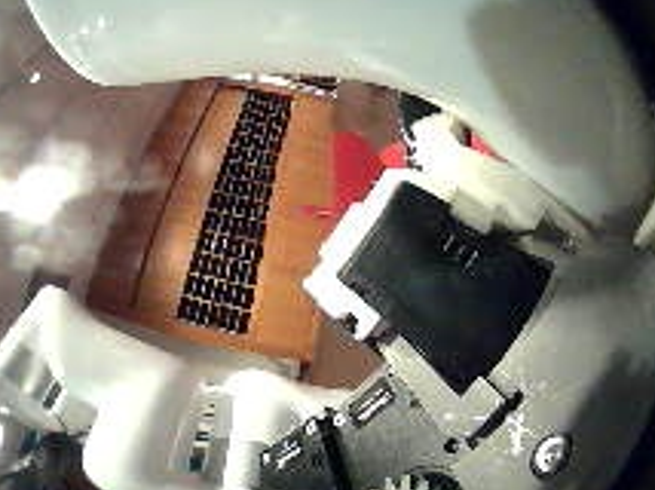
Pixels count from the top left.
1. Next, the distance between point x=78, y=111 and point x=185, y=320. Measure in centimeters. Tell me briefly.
From point x=78, y=111 to point x=185, y=320 it is 295.8 cm.
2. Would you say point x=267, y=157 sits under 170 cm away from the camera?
No
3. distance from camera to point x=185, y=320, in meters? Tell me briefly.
The camera is separated from point x=185, y=320 by 2.446 m.
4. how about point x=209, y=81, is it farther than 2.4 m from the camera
Yes
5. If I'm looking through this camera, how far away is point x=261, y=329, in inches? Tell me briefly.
The camera sees point x=261, y=329 at a depth of 108.5 in.
